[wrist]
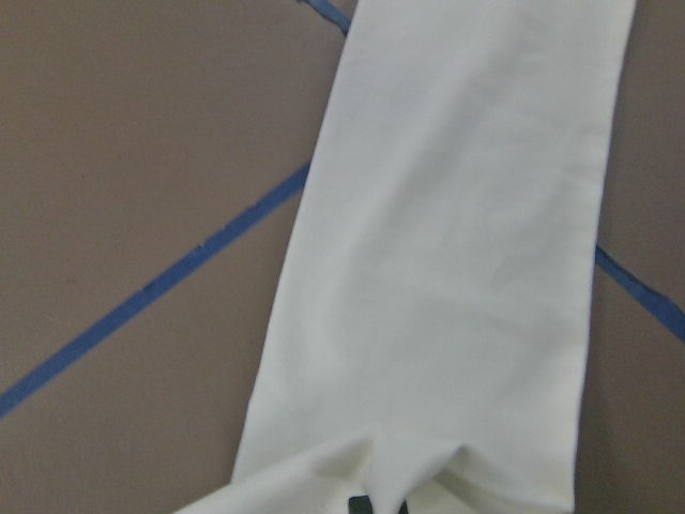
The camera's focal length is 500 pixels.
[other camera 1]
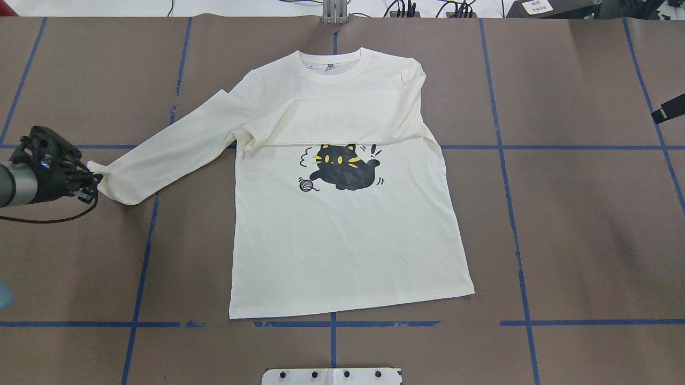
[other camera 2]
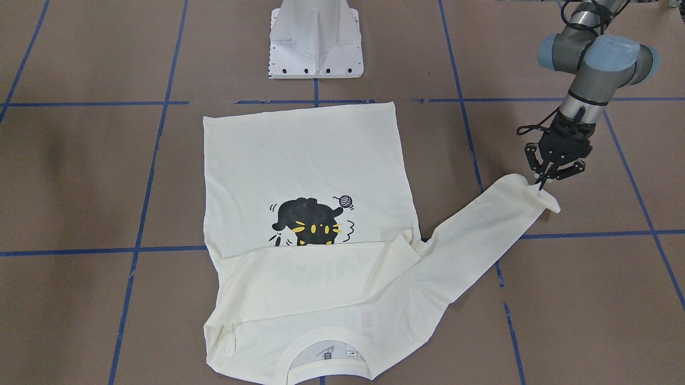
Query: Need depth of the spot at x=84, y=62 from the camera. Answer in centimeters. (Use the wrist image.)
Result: approximately 30.2 centimeters
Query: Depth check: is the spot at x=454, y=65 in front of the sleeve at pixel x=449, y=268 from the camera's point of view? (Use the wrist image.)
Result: nope
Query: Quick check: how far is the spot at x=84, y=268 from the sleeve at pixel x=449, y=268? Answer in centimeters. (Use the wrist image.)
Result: approximately 17.7 centimeters
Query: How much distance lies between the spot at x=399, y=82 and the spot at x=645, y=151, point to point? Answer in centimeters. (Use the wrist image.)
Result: approximately 11.9 centimeters
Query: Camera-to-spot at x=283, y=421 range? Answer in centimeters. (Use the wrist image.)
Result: approximately 20.1 centimeters
